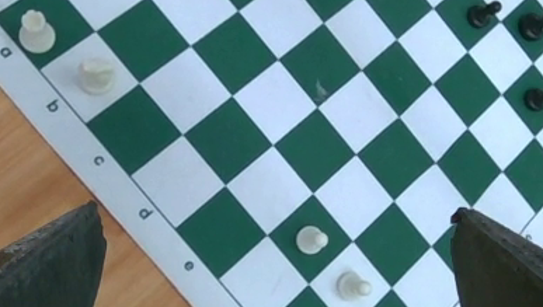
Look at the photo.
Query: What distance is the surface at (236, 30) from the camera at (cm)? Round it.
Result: 36cm.
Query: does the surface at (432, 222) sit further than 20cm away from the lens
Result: Yes.
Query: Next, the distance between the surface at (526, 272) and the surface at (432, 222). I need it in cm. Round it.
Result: 28cm.
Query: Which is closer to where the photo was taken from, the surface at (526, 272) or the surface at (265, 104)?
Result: The surface at (526, 272).
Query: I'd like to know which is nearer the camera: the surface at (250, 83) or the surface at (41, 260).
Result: The surface at (41, 260).
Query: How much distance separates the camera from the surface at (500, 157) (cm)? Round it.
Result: 40cm.
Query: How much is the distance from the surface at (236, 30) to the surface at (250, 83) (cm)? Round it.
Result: 3cm.
